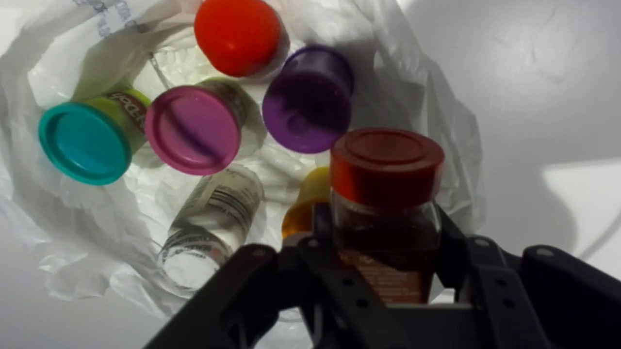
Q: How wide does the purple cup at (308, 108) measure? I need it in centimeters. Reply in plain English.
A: For the purple cup at (308, 108), the width is 4.3 cm.
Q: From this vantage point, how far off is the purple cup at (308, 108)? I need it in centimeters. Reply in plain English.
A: The purple cup at (308, 108) has a depth from the camera of 17.5 cm.
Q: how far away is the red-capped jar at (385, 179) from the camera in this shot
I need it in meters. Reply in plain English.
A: The distance from the camera to the red-capped jar at (385, 179) is 0.124 m.
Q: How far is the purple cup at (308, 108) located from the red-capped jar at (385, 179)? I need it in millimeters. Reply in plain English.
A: The direct distance between the purple cup at (308, 108) and the red-capped jar at (385, 179) works out to 68 mm.
